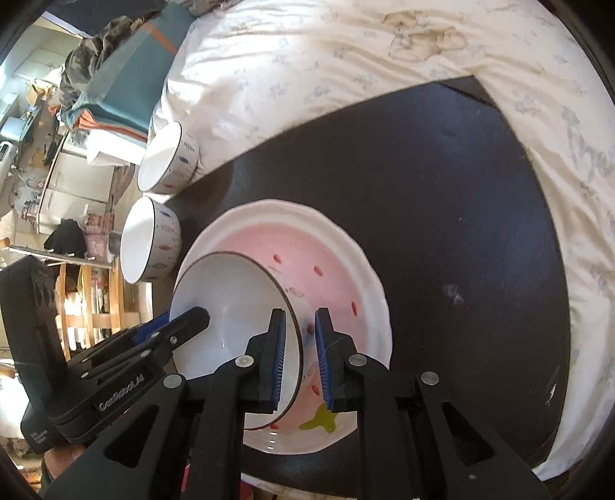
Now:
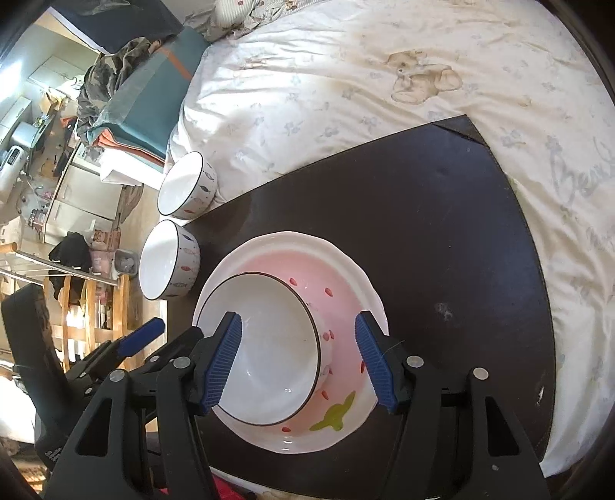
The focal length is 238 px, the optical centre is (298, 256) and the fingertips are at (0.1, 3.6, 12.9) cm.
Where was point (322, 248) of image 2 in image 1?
[308, 219]
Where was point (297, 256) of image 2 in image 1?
[281, 229]
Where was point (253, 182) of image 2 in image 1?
[236, 150]
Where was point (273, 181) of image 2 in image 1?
[257, 147]
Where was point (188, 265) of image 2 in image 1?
[167, 244]
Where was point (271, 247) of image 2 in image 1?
[250, 220]
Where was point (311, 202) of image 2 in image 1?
[299, 167]
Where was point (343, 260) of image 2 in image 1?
[333, 232]
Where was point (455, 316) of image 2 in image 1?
[466, 301]
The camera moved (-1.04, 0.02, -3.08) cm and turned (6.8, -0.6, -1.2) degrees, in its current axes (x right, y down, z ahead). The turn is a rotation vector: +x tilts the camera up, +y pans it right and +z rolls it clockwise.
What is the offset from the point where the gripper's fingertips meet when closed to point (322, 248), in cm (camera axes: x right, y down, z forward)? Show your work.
Match in image 1: (308, 219)
Lens distortion: small
With the camera's turn undone = (308, 219) rotated by (-6.8, 0.6, 1.2) degrees = (311, 248)
Disparity in x = 311 - 322 = -11 px
Pixels from centre = 311 - 298 = 13 px
Depth = (focal length × move right - pixels from centre × move ahead) / disparity = (238 × (-1.04) - 13 × (-3.08)) / (-11) = (-247.52 - (-40.04)) / (-11) = -207.48 / (-11) = 18.9 cm
Right of the camera = (x - centre x) × depth / focal length = (322 - 298) × 18.9 / 238 = 1.9 cm
Down from the camera = (y - centre y) × depth / focal length = (248 - 256) × 18.9 / 238 = -0.6 cm
Offset = (right, down, depth) - fingertips = (1.9, -0.6, 18.9) - (0.1, 3.6, 12.9) = (1.8, -4.2, 6.0) cm
Between the fingers? no
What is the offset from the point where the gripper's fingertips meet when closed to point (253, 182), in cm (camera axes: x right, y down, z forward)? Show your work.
Match in image 1: (236, 150)
Lens distortion: too large to triangulate
Depth by eye ≈ 31.1 cm
Right of the camera ≈ -6.2 cm
Down from the camera ≈ -10.1 cm
Offset = (right, down, depth) - fingertips = (-6.2, -10.1, 31.1) - (0.1, 3.6, 12.9) = (-6.3, -13.7, 18.2) cm
Between the fingers? no
